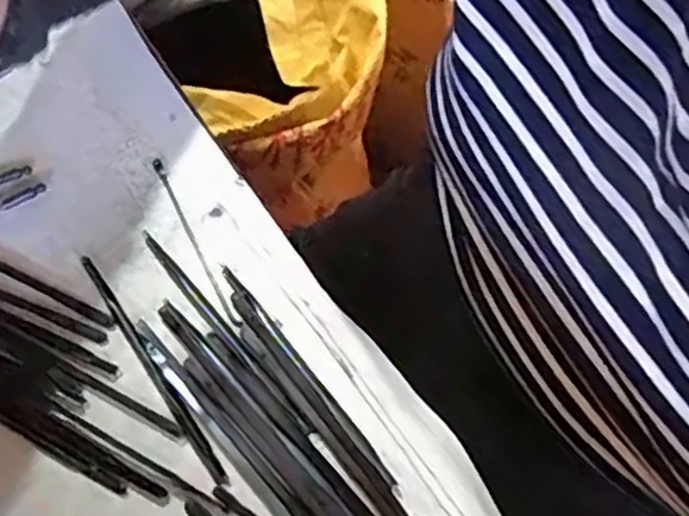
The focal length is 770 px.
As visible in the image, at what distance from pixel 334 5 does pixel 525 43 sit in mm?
545

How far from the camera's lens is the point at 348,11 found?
0.716 m

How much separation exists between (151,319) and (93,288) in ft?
0.088

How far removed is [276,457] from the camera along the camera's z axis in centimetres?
23.7

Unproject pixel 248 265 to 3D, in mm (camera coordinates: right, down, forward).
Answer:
(-34, 3, 275)

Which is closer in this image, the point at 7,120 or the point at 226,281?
the point at 226,281

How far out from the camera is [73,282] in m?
0.276

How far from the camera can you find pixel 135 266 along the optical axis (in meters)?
0.277

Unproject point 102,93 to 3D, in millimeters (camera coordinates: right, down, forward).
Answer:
(-100, -68, 320)

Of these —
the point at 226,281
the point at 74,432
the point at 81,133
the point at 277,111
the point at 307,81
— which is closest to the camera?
the point at 74,432

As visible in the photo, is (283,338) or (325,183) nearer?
(283,338)

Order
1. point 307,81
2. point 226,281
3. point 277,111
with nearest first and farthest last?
point 226,281, point 277,111, point 307,81

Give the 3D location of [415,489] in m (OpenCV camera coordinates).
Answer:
(0.021, 0.068, 0.226)

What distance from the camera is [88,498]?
23.4cm

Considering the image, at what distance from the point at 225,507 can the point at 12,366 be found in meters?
0.091

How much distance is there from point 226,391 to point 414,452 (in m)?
0.064

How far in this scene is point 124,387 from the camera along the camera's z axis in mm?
252

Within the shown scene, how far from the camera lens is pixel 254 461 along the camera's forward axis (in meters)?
0.236

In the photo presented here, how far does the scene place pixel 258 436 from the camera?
24.1cm

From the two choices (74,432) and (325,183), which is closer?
(74,432)

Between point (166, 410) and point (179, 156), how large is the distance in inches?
4.20

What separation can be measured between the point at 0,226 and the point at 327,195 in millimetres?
474

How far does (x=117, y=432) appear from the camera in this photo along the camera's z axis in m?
0.245
